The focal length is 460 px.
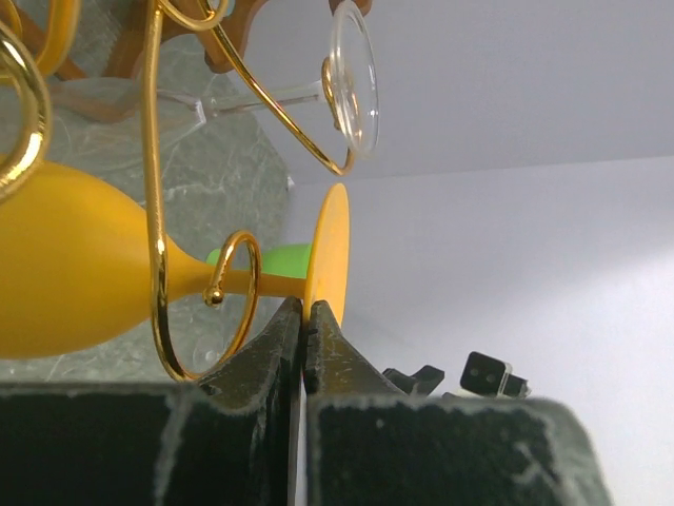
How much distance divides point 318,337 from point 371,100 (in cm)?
17.1

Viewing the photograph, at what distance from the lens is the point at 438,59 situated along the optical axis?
726 mm

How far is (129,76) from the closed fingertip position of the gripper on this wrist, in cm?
46.9

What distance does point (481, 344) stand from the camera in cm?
84.5

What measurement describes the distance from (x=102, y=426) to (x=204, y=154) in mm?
728

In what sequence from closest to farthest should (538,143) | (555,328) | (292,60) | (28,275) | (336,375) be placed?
1. (336,375)
2. (28,275)
3. (292,60)
4. (555,328)
5. (538,143)

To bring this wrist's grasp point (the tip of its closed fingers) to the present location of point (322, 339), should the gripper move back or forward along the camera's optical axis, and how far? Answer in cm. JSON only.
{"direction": "back", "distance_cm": 4.3}

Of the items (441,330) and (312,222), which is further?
(312,222)

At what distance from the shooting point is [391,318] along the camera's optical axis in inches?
35.80

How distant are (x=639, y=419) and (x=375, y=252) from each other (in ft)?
1.791

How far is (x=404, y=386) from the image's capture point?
16.38 inches

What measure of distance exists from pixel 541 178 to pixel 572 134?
0.112m

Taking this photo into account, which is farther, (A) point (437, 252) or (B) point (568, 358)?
(A) point (437, 252)

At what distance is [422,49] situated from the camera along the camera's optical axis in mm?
712

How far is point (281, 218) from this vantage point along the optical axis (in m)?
1.000

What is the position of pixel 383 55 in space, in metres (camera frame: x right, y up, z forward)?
(0.075, 0.316, 0.728)

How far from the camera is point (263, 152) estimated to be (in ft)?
3.023

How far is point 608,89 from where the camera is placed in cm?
75.4

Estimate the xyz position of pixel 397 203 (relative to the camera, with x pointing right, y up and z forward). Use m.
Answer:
(0.134, 0.108, 1.012)

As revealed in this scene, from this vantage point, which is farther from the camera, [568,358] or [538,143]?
[538,143]

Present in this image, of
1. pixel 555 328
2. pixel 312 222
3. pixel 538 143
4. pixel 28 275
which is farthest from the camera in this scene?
pixel 312 222

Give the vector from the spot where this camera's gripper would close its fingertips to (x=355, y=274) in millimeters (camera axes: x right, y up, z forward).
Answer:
(48, -28, 819)

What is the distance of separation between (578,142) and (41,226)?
0.947 m

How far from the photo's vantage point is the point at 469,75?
75.2 cm

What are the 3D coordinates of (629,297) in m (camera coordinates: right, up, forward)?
(0.521, -0.080, 0.814)

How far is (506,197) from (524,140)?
0.399 ft

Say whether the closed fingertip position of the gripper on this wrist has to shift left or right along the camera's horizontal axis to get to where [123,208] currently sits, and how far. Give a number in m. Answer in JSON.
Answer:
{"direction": "left", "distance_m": 0.069}
